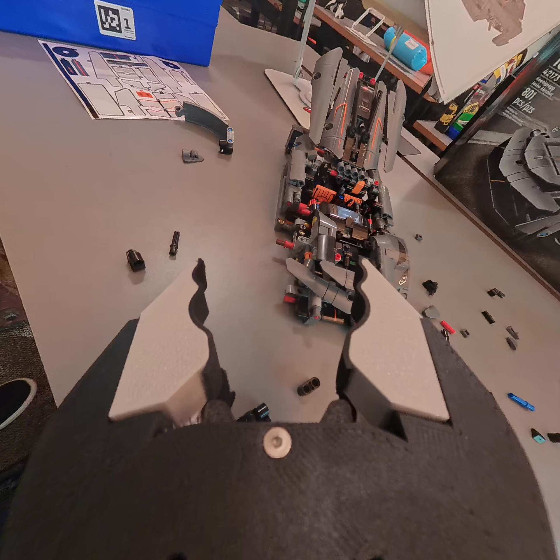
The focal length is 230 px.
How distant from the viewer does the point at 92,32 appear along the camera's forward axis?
289 millimetres

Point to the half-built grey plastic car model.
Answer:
(339, 218)

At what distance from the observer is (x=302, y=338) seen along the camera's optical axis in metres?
0.186

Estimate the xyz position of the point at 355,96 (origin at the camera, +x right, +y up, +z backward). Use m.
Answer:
(0.081, 0.197, -0.252)

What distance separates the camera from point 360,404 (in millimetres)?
70

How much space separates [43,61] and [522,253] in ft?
2.392

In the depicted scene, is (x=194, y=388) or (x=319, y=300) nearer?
(x=194, y=388)

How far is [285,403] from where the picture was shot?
15.6 centimetres

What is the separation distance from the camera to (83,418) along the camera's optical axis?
5.7 centimetres

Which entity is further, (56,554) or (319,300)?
(319,300)

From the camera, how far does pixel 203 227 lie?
21.0cm

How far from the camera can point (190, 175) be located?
24.0 centimetres

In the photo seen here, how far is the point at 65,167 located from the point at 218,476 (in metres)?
0.256

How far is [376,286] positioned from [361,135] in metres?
0.221

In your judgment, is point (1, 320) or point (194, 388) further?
point (1, 320)

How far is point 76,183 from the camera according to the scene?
189 mm

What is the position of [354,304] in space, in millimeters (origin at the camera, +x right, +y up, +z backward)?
(34, -12, -108)

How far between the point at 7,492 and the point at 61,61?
1.438ft
